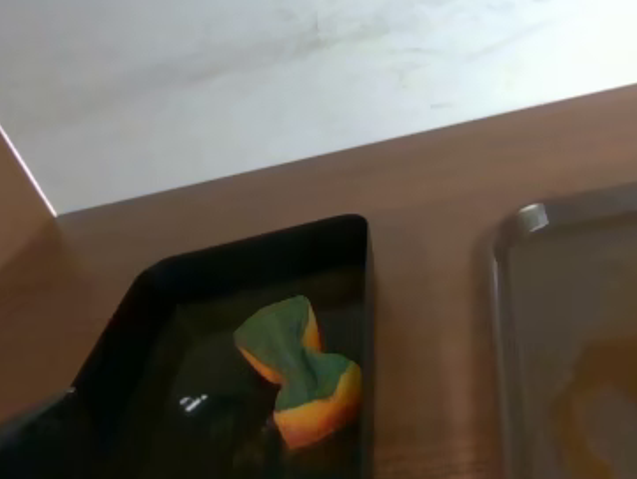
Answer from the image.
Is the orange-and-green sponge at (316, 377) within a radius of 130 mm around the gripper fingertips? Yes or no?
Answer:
no
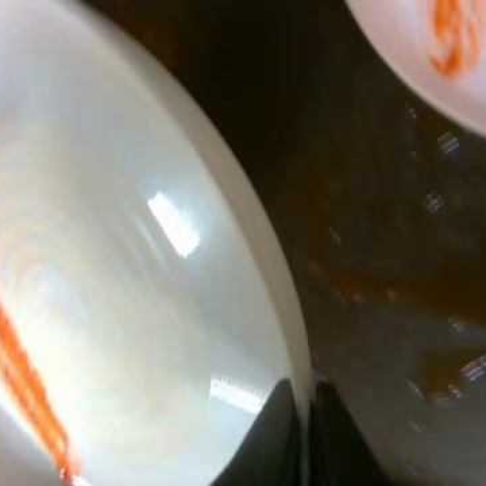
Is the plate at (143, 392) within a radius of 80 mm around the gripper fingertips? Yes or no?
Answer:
yes
